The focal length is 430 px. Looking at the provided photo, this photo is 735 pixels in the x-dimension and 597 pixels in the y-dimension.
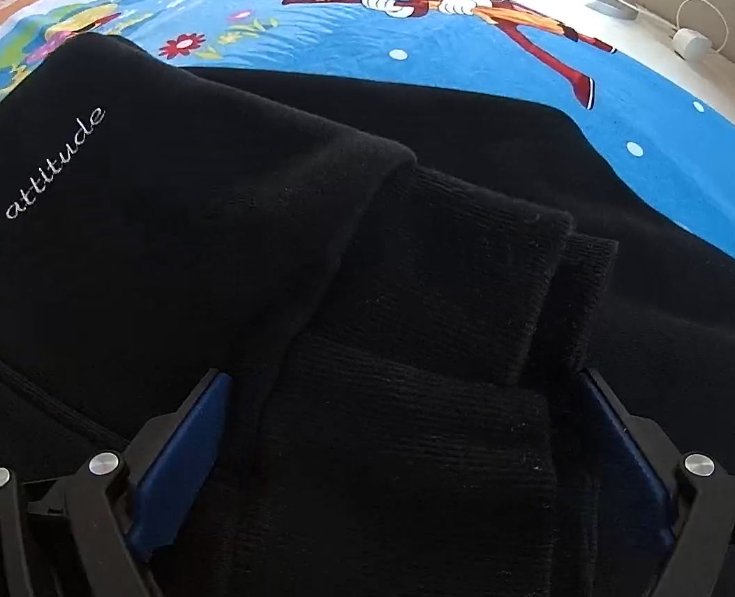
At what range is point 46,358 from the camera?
11.3cm

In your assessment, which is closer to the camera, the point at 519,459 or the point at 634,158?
the point at 519,459

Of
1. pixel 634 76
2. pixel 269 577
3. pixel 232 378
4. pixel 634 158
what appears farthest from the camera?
pixel 634 76

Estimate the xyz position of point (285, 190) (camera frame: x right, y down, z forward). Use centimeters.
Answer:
(-2.6, -3.2, 12.7)

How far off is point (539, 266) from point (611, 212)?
88mm

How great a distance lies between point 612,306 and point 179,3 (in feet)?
1.417

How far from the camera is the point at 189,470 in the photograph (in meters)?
0.086

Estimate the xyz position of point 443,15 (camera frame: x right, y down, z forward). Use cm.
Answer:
(5.8, -22.9, 29.2)

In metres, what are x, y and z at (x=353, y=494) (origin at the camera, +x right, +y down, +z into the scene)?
(-0.004, 0.048, 0.097)

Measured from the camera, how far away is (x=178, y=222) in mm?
131

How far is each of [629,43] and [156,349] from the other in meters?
0.572

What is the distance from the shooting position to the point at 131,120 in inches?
5.76

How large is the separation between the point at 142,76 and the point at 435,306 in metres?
0.157

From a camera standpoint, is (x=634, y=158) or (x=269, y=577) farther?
(x=634, y=158)

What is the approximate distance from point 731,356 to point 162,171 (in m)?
0.232

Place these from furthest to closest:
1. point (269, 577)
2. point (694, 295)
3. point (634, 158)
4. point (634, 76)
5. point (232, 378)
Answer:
point (634, 76) → point (634, 158) → point (694, 295) → point (232, 378) → point (269, 577)

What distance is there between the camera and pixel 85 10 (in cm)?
32.8

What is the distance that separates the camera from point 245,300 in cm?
12.1

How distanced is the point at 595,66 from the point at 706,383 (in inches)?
10.94

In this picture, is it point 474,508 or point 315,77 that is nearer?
point 474,508

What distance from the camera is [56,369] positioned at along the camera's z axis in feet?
0.368

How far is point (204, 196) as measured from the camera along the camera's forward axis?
0.133 m

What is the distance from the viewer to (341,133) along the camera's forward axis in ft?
0.449
